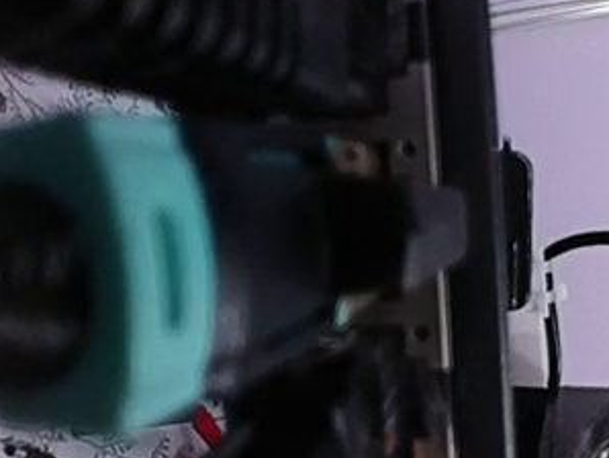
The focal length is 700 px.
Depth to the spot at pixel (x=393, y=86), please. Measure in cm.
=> 7.4 cm
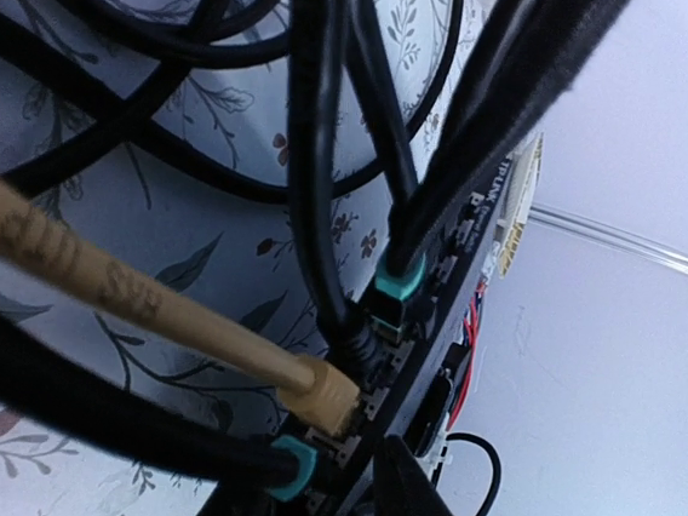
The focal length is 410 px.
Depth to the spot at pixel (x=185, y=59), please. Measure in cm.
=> 8.4 cm
